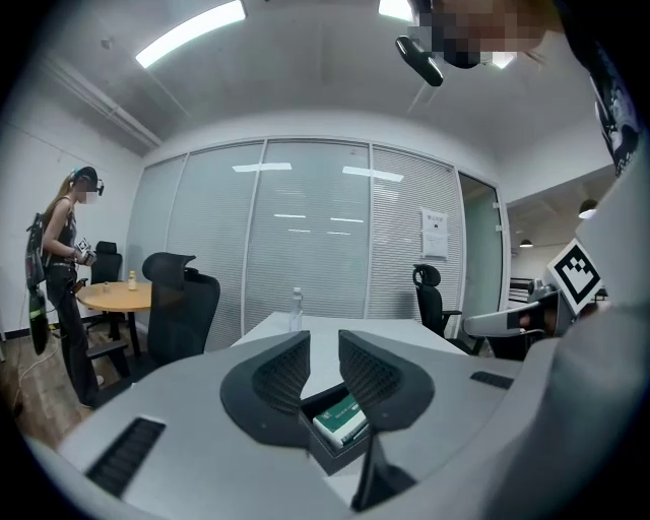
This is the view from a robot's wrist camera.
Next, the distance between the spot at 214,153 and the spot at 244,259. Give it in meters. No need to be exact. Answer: around 1.3 m
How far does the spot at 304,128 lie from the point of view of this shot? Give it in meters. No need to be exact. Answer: around 1.4 m
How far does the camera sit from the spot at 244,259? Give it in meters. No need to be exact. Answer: around 1.3 m
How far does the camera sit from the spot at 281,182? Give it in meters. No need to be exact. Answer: around 1.3 m
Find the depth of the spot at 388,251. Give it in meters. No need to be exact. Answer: around 1.3 m
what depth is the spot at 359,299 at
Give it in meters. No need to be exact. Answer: around 1.3 m
